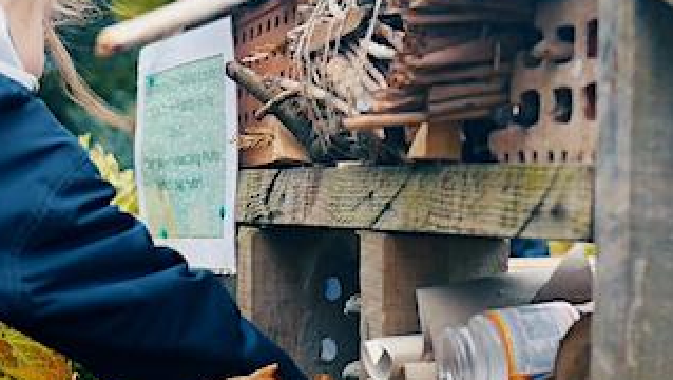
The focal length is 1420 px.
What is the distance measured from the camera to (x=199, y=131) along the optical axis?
3.84 metres

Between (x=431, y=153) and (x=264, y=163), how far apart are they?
3.50 ft

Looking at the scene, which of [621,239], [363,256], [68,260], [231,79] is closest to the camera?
[621,239]

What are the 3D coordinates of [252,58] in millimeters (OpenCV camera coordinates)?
(-202, -316, 3447)

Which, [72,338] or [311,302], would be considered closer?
[72,338]

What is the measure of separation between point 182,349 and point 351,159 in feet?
1.94

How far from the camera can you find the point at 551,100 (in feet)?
7.16

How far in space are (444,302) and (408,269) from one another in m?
0.18

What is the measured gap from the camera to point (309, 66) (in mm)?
2900

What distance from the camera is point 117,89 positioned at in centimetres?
2099

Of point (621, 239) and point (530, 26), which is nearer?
point (621, 239)

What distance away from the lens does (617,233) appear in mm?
1851

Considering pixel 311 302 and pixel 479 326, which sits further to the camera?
pixel 311 302

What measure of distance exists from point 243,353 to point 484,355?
0.49 m

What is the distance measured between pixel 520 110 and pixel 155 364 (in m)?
0.77

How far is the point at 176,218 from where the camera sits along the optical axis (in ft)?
13.3

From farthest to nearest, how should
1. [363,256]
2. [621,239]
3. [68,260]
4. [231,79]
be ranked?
[231,79]
[363,256]
[68,260]
[621,239]

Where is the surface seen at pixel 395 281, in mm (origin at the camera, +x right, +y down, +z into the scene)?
(112, 174, 2690)

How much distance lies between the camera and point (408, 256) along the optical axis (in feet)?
8.89

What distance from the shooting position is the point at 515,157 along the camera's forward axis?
2281mm

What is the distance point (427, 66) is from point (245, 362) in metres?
0.68

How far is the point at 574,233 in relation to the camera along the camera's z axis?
6.55 ft

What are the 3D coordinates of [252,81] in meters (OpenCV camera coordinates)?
(-0.18, -0.23, 3.07)
